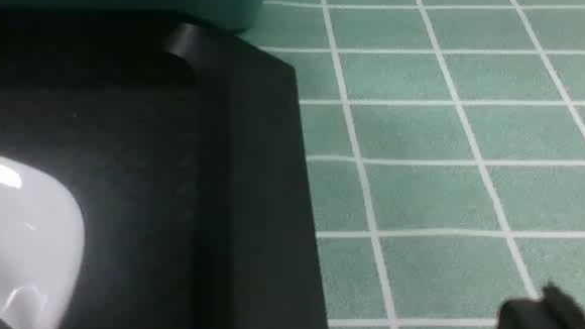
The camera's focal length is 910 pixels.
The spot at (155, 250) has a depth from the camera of 29.7 cm.
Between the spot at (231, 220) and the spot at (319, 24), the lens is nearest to the spot at (231, 220).
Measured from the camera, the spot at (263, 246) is 26.7 cm away.
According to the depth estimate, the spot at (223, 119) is 31.8 cm from the camera.
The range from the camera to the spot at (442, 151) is 34.9 cm.
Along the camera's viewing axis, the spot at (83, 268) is 28.9 cm out.
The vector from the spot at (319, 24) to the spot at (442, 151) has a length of 9.6 cm.
